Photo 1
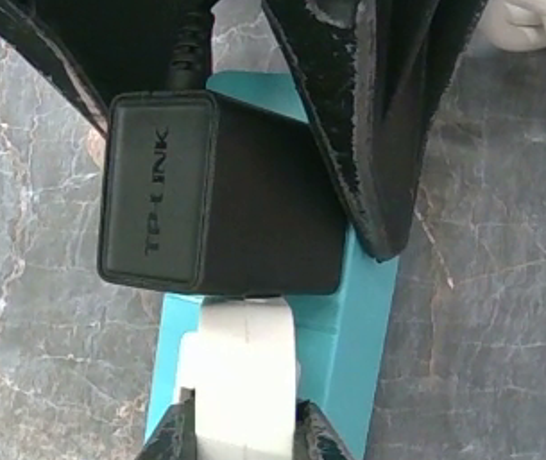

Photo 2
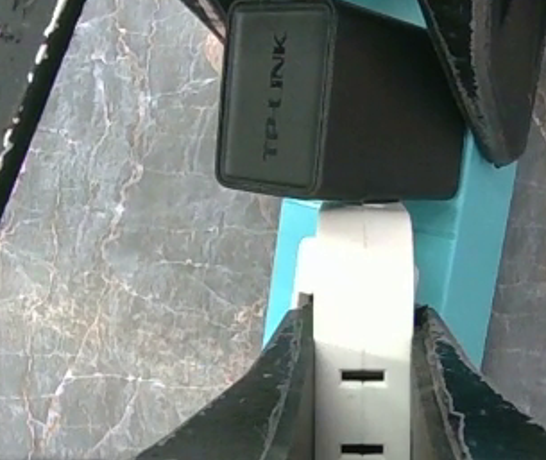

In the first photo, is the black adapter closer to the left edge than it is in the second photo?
yes
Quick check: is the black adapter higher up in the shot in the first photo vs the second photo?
no
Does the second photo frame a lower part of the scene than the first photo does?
yes
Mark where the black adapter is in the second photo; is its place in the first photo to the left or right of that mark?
left
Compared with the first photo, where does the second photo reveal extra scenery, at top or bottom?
bottom
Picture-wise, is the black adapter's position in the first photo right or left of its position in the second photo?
left
